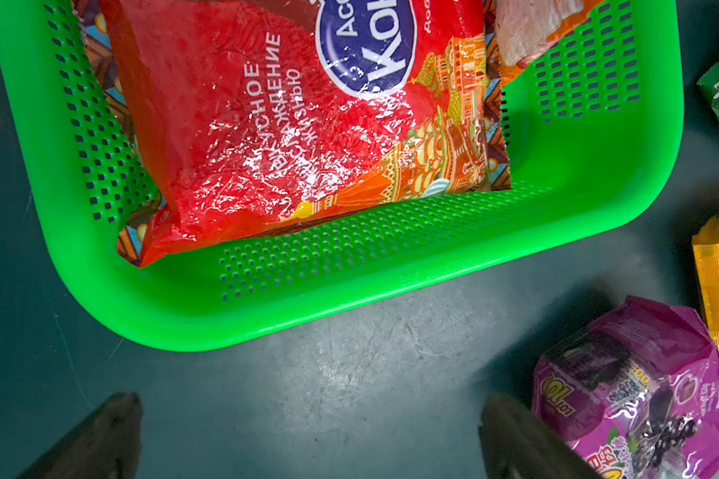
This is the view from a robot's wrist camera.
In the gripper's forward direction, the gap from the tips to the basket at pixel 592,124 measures 21 cm.
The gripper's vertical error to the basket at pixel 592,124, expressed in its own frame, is 2 cm up.
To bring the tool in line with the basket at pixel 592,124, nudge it right.
